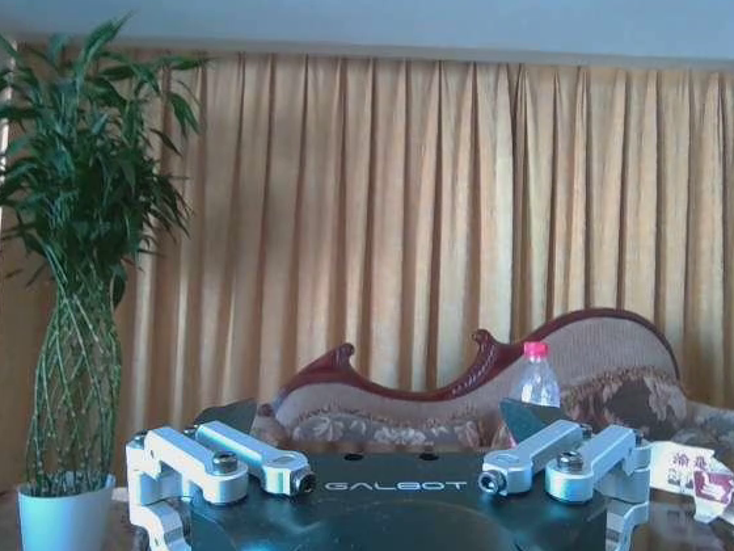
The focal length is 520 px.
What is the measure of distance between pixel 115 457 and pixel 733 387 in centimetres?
312.4

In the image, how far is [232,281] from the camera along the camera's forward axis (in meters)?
2.63

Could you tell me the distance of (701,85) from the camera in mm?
2789

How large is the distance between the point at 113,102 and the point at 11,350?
140.9 centimetres

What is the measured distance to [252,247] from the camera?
8.655 feet

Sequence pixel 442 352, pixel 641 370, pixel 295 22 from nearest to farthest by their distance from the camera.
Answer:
pixel 641 370 < pixel 295 22 < pixel 442 352

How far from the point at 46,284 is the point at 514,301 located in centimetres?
238.7

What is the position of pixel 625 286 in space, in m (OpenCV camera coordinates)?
(1.347, 0.059, 2.711)

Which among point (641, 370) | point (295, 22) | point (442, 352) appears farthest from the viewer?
point (442, 352)

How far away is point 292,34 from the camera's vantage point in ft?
7.80

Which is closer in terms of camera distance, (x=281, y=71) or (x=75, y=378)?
(x=75, y=378)

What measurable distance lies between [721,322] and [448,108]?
70.09 inches

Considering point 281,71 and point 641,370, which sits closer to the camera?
point 641,370

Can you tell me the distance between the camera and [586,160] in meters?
2.75

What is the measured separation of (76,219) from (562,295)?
89.29 inches

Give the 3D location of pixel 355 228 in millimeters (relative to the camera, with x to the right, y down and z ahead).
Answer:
(-59, -237, 2647)

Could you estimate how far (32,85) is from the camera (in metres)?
1.80

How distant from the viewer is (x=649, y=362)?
203.5 cm

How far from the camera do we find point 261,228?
104.14 inches

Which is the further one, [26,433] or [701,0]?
[26,433]

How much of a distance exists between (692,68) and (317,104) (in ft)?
6.46

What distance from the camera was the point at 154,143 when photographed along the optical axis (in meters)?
2.63

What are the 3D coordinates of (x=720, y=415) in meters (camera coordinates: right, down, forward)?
(1.219, 0.483, 1.787)
